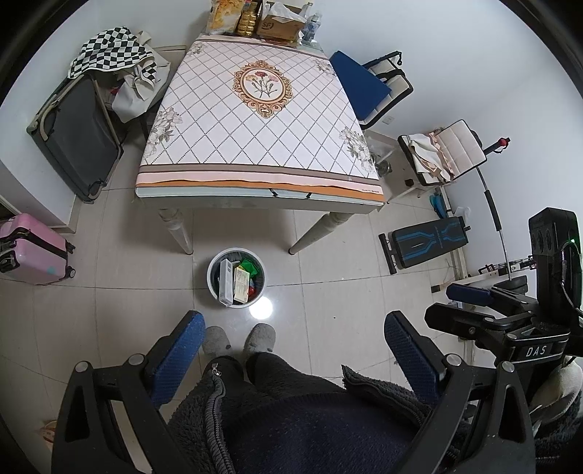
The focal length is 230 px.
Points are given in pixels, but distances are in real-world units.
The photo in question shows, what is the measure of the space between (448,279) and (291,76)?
2.05 m

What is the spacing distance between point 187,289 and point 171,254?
0.633 feet

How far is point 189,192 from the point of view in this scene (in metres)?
0.46

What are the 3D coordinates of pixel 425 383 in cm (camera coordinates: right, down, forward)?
(5.8, 6.3, 6.9)

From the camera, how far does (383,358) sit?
4.067 ft

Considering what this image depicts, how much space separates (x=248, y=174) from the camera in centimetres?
51.2

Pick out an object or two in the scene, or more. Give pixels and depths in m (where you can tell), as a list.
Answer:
- table (254, 182): 0.511 m
- pink suitcase (28, 248)
- dark suitcase (72, 138)
- weight bench (426, 240): 1.510 m
- round white trash bin (212, 285): 0.830 m

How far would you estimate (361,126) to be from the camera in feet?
4.19

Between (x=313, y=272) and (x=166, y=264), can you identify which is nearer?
(x=166, y=264)

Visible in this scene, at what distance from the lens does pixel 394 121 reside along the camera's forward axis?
1.69m

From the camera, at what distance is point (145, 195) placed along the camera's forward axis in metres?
0.42

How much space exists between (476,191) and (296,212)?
181.1cm

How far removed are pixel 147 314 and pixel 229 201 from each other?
80.9cm

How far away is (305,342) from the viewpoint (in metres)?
1.11

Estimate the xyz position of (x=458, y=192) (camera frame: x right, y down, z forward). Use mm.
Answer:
(1711, -475, 1808)

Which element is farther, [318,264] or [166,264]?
[318,264]

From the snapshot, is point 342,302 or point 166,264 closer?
point 166,264

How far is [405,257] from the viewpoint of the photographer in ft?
4.74
